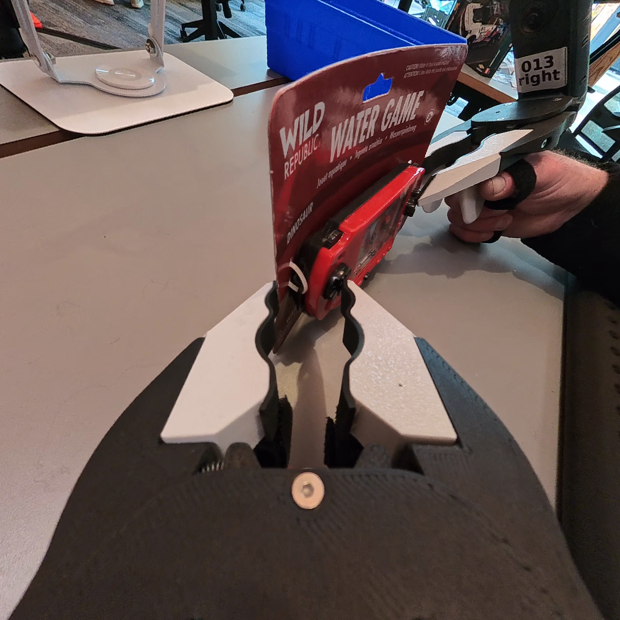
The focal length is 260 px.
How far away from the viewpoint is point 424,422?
0.065 meters

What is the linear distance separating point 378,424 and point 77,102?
0.432m

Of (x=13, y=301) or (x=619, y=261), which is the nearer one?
(x=13, y=301)

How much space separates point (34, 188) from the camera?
0.215m

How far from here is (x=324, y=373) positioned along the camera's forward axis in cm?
18.5

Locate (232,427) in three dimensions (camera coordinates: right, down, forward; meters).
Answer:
(-0.019, 0.029, 0.064)

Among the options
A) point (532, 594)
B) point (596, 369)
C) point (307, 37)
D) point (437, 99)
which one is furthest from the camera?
point (307, 37)

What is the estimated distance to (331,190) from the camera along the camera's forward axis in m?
0.134

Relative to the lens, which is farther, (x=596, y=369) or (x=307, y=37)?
(x=307, y=37)

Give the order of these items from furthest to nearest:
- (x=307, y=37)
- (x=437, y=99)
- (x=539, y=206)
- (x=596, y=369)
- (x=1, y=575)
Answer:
(x=307, y=37), (x=539, y=206), (x=596, y=369), (x=437, y=99), (x=1, y=575)

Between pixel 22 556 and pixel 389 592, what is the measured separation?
166 millimetres

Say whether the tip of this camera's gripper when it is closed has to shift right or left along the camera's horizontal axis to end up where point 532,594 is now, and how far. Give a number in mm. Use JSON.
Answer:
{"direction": "right", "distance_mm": 32}

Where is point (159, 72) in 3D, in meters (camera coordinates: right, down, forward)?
(-0.209, -0.329, 0.361)

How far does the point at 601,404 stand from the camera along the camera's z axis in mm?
199

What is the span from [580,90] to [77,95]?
49.8cm

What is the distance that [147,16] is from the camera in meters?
2.531

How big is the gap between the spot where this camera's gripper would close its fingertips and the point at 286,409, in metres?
0.082

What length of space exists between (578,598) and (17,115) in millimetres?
462

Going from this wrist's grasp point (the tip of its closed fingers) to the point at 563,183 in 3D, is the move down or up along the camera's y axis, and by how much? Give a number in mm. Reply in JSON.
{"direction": "up", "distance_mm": 97}

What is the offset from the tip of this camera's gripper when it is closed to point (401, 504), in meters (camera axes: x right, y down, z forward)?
(0.017, 0.051, -0.104)

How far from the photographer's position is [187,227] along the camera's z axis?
0.752 feet

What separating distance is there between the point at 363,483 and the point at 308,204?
10.9 cm

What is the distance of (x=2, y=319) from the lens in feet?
0.520

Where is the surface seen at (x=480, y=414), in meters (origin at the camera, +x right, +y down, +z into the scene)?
(0.044, 0.027, 0.067)

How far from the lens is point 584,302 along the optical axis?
271 mm

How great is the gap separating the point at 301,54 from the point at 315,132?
46.7 cm

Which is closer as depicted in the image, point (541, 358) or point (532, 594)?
point (532, 594)
